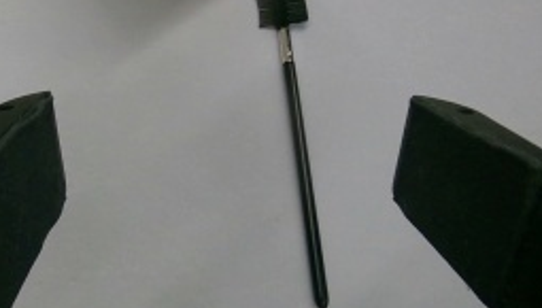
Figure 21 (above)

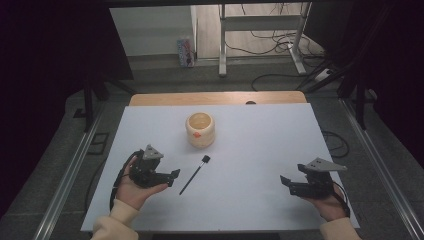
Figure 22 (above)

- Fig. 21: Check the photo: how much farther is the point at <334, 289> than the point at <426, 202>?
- 9.2cm
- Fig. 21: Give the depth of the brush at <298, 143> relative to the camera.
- 21.8cm
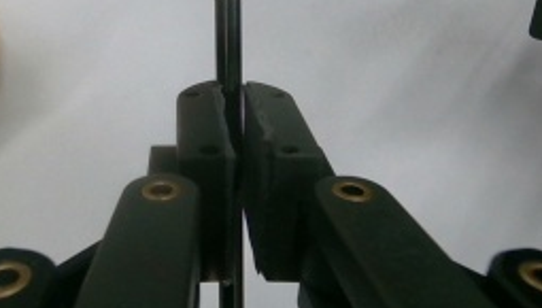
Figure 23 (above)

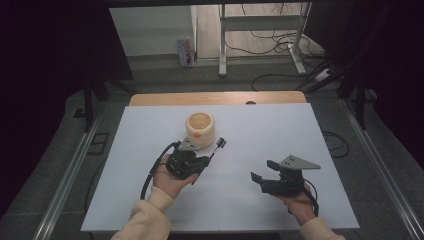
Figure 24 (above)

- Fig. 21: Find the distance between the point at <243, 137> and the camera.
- 21.6cm
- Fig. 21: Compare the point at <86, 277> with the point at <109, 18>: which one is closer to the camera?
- The point at <86, 277>
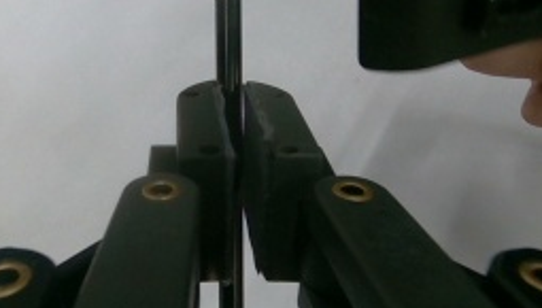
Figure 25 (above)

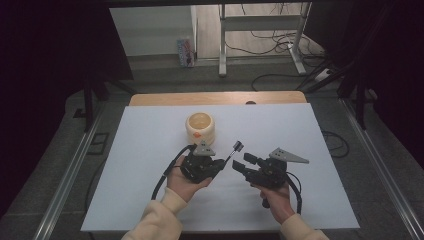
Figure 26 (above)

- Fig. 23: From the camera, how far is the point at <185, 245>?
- 6.6cm
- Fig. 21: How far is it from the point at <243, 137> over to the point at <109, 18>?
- 9.6cm
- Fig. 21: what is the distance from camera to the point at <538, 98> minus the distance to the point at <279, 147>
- 3.3cm
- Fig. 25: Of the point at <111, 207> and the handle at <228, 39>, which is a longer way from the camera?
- The point at <111, 207>
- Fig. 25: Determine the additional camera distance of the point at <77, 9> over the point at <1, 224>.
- 7.2cm
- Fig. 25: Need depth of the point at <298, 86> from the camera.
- 27.8cm
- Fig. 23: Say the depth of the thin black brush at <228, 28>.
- 9.5cm
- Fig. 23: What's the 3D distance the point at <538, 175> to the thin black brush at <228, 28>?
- 24.6cm
